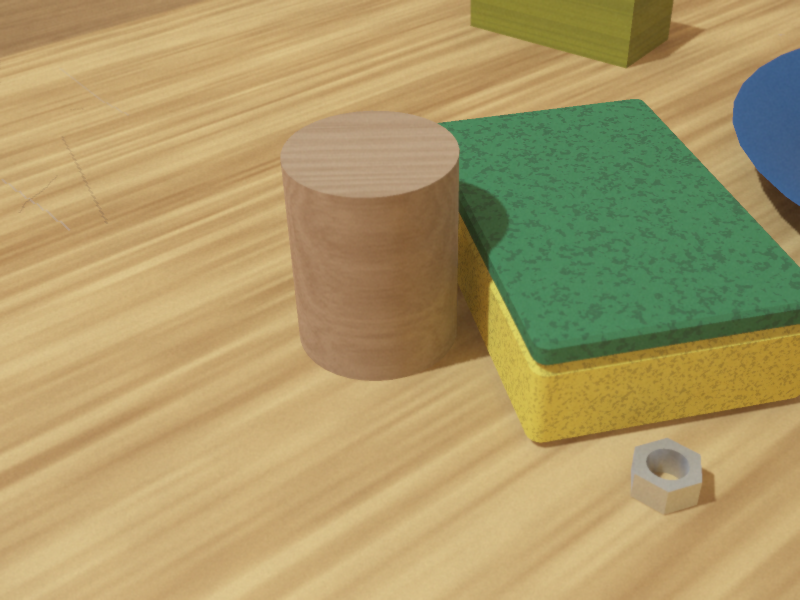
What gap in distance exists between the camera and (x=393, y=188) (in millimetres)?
201

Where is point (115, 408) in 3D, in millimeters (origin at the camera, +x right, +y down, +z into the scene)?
(-64, 24, 222)

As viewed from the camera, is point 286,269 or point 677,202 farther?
point 286,269

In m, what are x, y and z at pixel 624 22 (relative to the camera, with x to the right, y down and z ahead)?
(0.079, -0.098, 0.350)

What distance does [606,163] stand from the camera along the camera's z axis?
0.248m

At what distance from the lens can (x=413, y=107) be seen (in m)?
0.338

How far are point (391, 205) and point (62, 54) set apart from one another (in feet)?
0.771

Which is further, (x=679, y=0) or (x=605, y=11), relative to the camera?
(x=679, y=0)

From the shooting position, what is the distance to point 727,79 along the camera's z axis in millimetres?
350

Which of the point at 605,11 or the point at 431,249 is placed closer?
the point at 431,249

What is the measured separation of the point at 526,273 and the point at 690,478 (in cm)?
5.3

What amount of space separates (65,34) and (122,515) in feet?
6.609

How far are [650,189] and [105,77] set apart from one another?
217 millimetres

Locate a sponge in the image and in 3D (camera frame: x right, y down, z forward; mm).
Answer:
(617, 273), at (46, -6, 210)

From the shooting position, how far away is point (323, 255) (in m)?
0.210

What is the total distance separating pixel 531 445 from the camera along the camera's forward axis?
210 millimetres

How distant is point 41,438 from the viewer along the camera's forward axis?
0.215 meters

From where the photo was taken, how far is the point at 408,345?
22.3 cm
